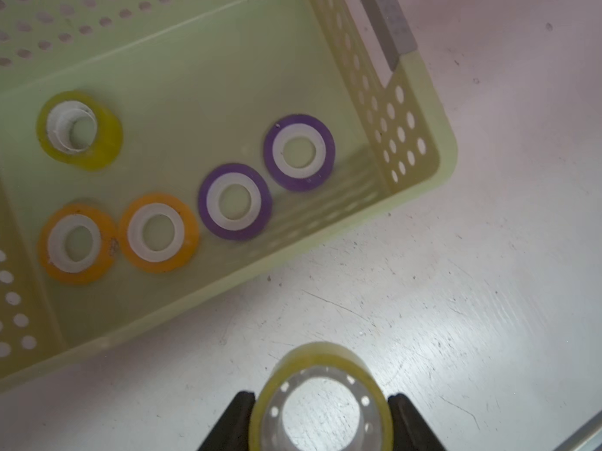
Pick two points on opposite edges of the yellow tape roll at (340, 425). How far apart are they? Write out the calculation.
Actual size ≈ 4.1 cm
Edges: (249, 425), (392, 425)
Size in the image = 392 - 249 = 143 px
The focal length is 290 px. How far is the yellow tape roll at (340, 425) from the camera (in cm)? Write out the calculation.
Distance = focal length × actual size / size in the image = 290 × 4.1 / 143 = 8.3 cm
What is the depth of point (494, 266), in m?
0.224
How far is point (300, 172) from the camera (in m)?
0.218
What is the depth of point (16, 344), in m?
0.178
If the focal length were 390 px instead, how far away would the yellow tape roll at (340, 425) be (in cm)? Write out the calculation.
Distance = focal length × actual size / size in the image = 390 × 4.1 / 143 = 11.2 cm
